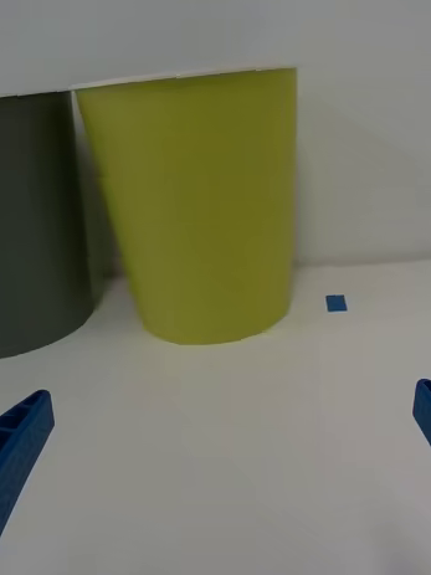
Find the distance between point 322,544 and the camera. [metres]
0.249 metres from the camera.
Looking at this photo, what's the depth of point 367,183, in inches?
Roughly 21.6 inches from the viewpoint.
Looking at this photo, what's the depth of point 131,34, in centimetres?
49.9 centimetres or so.
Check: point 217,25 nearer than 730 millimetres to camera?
Yes.
